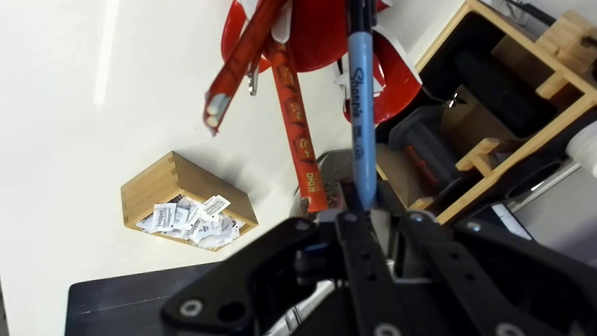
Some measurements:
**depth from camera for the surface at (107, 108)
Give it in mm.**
Around 359mm.

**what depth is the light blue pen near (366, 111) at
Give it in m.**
That's 0.155m.

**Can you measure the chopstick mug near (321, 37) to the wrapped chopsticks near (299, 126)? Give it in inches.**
About 2.7in, straight-line.

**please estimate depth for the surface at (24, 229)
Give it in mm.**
Approximately 451mm.

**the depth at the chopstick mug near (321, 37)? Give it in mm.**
Estimated at 251mm.

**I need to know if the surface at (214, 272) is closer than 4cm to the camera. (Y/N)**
N

